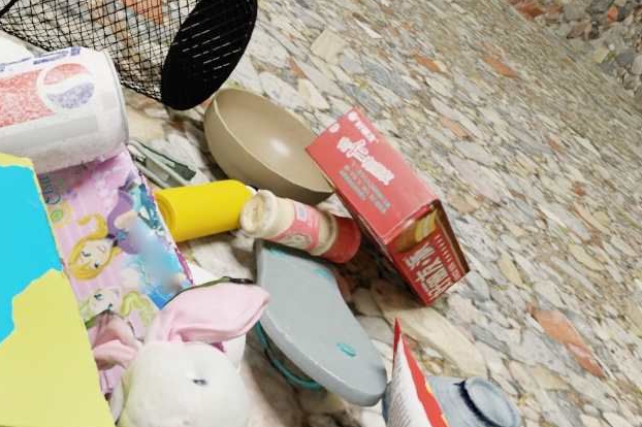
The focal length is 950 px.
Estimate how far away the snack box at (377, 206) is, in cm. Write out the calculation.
Edges: (329, 125), (458, 282)
Actual size ≈ 18.6 cm
Apparent size = sqrt((458 - 329)^2 + (282 - 125)^2) = 203 px
Distance = focal length * actual size / apparent size = 950 * 18.6 / 203 = 87.0 cm
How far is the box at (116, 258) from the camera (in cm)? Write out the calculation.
Edges: (84, 163), (144, 335)
Actual size ≈ 12.2 cm
Apparent size = sqrt((144 - 84)^2 + (335 - 163)^2) = 182 px
Distance = focal length * actual size / apparent size = 950 * 12.2 / 182 = 63.7 cm
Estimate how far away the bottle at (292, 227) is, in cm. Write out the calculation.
Edges: (242, 208), (359, 247)
Actual size ≈ 10.5 cm
Apparent size = sqrt((359 - 242)^2 + (247 - 208)^2) = 123 px
Distance = focal length * actual size / apparent size = 950 * 10.5 / 123 = 81.1 cm
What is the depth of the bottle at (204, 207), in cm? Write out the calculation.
Edges: (158, 207), (254, 191)
Actual size ≈ 8.2 cm
Apparent size = sqrt((254 - 158)^2 + (207 - 191)^2) = 97 px
Distance = focal length * actual size / apparent size = 950 * 8.2 / 97 = 80.3 cm
